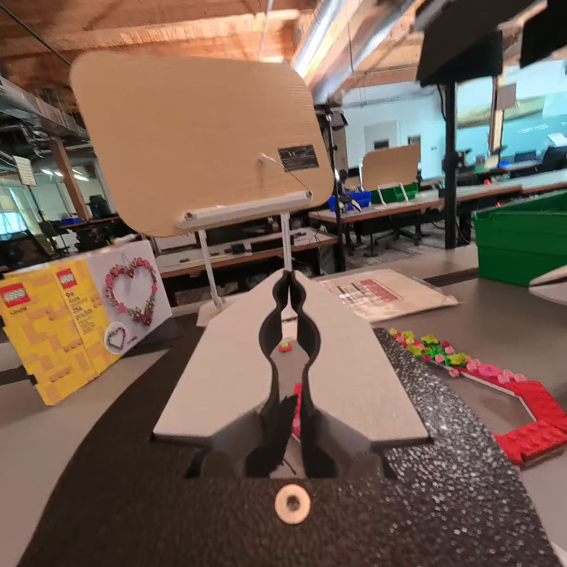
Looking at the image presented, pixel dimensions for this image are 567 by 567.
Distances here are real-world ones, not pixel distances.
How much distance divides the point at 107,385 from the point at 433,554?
14.94 inches

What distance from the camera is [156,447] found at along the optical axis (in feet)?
0.20

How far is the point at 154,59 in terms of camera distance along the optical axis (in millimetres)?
411

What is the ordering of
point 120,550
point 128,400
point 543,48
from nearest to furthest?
point 120,550 < point 128,400 < point 543,48

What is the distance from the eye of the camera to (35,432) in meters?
0.28

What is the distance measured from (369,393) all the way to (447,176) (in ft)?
2.24

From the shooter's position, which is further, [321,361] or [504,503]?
[321,361]

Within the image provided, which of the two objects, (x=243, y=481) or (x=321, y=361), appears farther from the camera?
(x=321, y=361)

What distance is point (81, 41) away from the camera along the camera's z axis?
13.702 ft

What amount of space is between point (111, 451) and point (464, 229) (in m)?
2.49

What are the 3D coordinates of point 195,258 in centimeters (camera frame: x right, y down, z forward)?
(-55.6, -14.9, 187.8)

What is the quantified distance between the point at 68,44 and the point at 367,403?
19.290 ft

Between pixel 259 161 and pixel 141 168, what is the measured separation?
0.17 metres

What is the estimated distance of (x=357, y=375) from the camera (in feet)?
0.25

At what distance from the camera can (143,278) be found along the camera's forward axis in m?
0.47

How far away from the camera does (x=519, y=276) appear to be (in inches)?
15.72

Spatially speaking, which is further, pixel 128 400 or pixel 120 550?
pixel 128 400

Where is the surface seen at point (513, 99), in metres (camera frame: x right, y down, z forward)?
(3.317, -2.627, 4.318)

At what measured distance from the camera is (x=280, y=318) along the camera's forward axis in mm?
105

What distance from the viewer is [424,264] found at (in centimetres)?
57.3

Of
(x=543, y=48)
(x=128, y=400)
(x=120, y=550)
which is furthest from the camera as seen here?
(x=543, y=48)

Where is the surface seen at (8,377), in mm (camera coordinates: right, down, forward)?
(-379, 133, 402)

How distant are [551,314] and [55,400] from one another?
557 millimetres
